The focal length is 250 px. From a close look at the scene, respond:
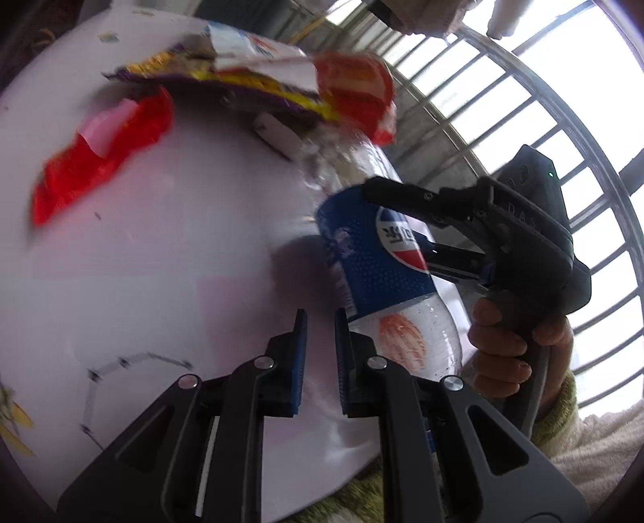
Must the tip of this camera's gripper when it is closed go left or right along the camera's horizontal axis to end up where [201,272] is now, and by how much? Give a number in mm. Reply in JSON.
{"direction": "left", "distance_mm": 63}

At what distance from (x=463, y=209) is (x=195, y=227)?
14.9cm

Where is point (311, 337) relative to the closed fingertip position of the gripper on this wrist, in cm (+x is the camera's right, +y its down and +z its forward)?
(-0.7, 1.3, 1.1)

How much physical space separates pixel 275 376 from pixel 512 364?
141 millimetres

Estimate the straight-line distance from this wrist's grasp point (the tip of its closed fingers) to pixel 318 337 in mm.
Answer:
20

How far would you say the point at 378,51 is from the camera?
1.039 m

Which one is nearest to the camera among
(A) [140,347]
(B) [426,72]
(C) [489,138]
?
(A) [140,347]

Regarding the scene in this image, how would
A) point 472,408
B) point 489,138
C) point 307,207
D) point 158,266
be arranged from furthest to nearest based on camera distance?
point 489,138, point 307,207, point 158,266, point 472,408

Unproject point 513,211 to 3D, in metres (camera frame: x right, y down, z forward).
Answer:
(0.095, -0.023, 0.095)

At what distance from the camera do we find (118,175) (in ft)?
0.343

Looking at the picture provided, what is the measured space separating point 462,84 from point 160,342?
117.3 cm

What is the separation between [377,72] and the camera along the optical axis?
0.516 feet

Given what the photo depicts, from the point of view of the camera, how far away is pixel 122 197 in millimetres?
103

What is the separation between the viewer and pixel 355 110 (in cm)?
18.8

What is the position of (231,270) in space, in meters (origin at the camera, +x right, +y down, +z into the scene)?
(-0.051, 0.008, 0.130)

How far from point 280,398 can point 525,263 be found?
0.147 metres

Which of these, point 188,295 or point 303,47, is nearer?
point 188,295

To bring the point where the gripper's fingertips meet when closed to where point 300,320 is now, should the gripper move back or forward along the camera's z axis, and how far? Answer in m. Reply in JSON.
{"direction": "back", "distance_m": 0.024}

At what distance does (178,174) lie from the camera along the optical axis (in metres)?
0.134

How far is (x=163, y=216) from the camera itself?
0.383 ft

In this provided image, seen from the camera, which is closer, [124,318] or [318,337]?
[124,318]

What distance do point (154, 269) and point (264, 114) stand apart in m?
0.162

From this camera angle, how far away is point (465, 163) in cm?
78.4

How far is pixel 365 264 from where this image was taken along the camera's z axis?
13.3cm

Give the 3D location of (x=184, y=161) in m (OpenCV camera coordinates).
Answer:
(-0.094, -0.065, 0.141)

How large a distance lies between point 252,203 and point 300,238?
42 mm

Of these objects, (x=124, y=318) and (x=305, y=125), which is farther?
(x=305, y=125)
